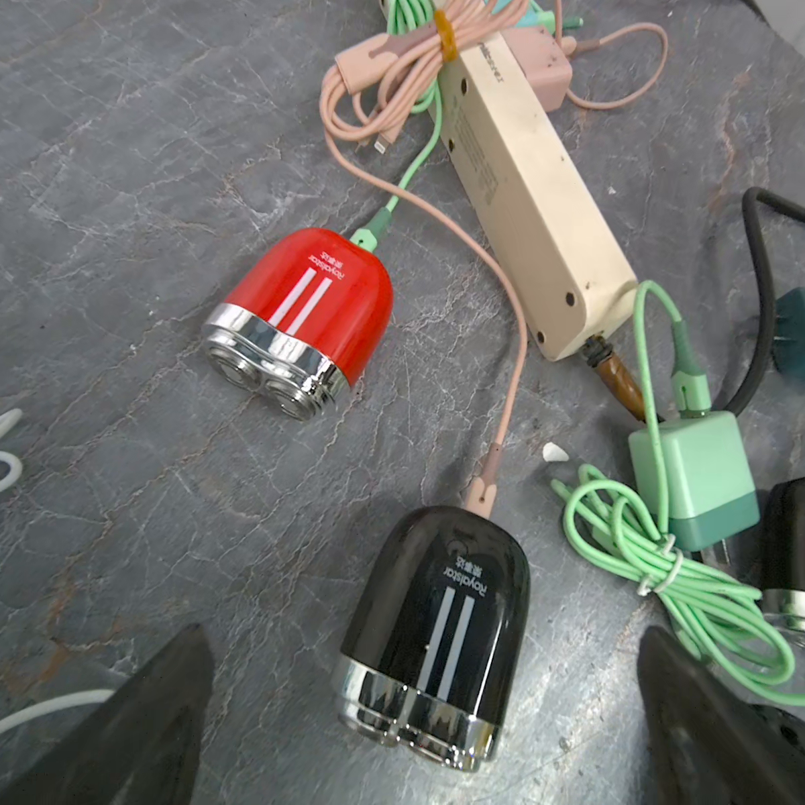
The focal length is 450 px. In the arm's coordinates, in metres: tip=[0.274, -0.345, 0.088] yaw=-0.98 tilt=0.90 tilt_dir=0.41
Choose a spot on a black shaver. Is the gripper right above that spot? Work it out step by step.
Black shaver: at (437, 613)
Going straight down, the gripper lands at: (401, 640)
Gap right in the picture ≈ 0.010 m
Gap up in the picture ≈ 0.006 m
Picture right, in the arm's axes = (cos(yaw), sin(yaw)) = (cos(-0.98), sin(-0.98)) = (0.557, -0.830)
Picture up, in the arm's axes = (-sin(yaw), cos(yaw)) = (0.830, 0.557)
Move = gap right × picture right + gap up × picture up = 0.010 × (0.557, -0.830) + 0.006 × (0.830, 0.557) = (0.011, -0.005) m
New position = tip + move = (0.274, -0.345) + (0.011, -0.005) = (0.285, -0.350) m
Length of the move = √(0.011² + (-0.005)²) = 0.012 m
Lined up (within 0.02 m)? 0.012 < 0.02, so yes
